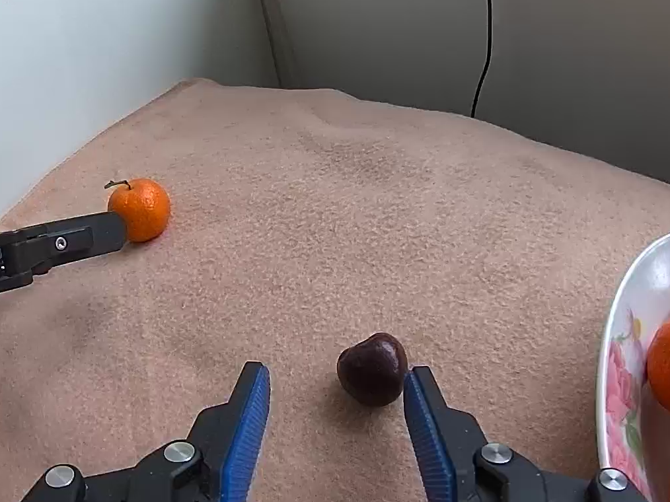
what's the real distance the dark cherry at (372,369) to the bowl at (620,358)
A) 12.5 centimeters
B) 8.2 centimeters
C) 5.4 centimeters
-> B
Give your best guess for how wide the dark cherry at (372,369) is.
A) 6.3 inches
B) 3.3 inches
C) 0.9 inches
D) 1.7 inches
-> C
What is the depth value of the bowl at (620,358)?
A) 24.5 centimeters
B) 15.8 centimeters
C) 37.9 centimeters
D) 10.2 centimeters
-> D
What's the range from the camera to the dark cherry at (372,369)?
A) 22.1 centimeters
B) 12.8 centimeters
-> B
